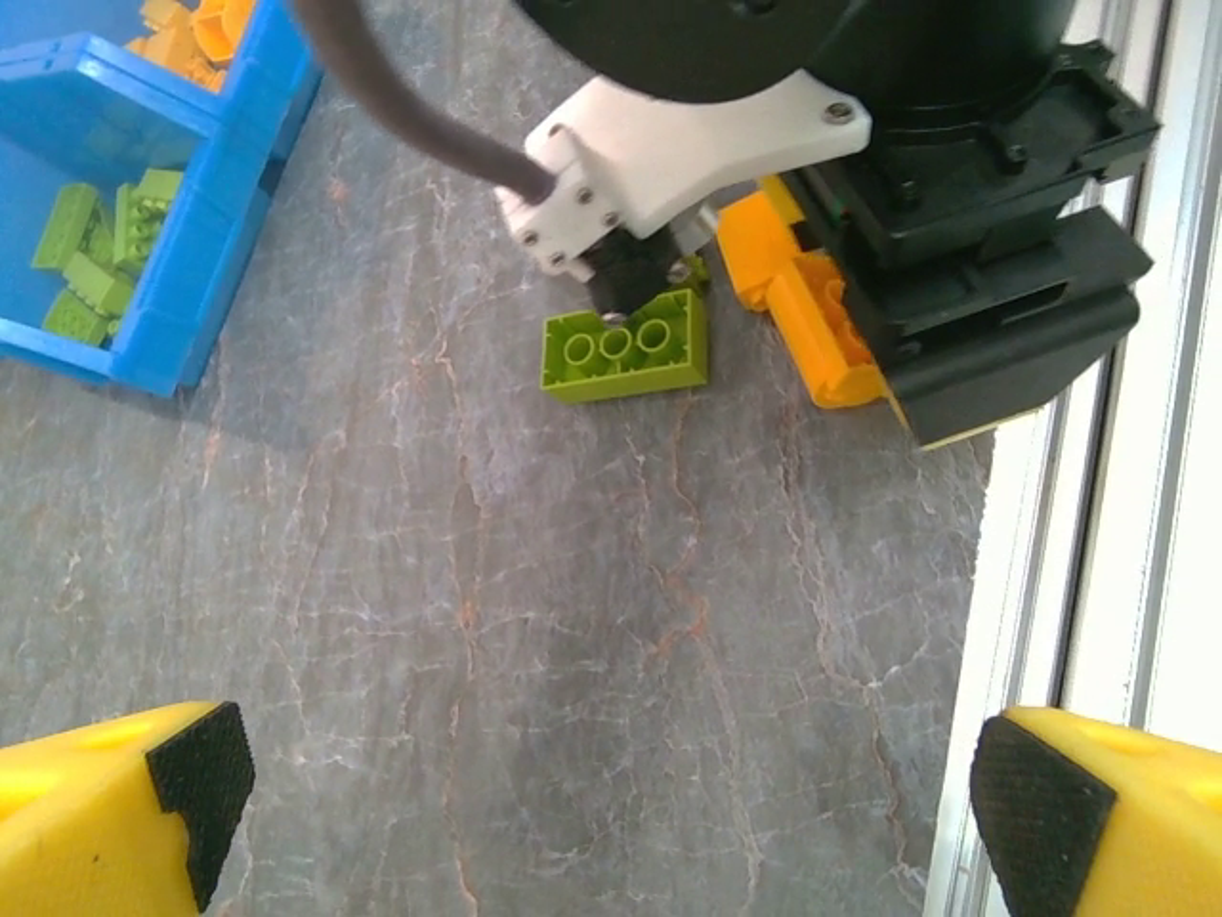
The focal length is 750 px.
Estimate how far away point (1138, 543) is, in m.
0.22
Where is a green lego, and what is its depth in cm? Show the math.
Position in the image: (596, 362)
Opposite edges: (542, 359), (705, 335)
Size in the image = sqrt((705 - 542)^2 + (359 - 335)^2) = 165 px
Actual size: about 6.7 cm
Distance = focal length * actual size / size in the image = 750 * 6.7 / 165 = 30.5 cm
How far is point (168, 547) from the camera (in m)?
0.42
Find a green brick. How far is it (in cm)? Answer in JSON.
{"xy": [104, 287], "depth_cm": 45.9}
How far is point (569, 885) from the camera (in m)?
0.26
